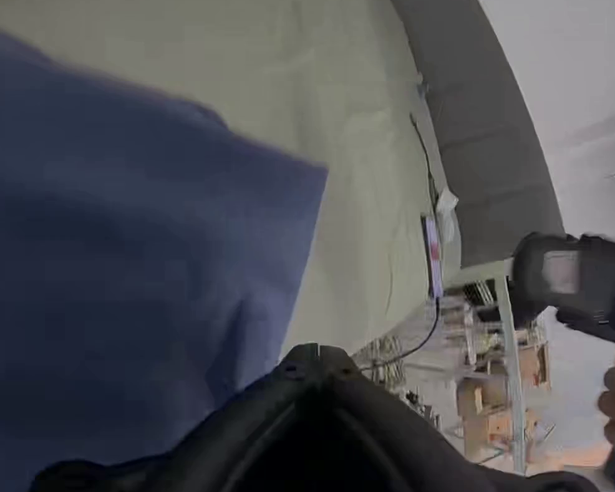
pixel (307, 367)-pixel (469, 118) closer to camera: Pixel (307, 367)
foreground pick, pixel (170, 161) vs pixel (339, 105): Pixel (170, 161)
depth of pixel (512, 243): 795 mm
depth of pixel (452, 286): 867 mm
depth of pixel (496, 269): 815 mm
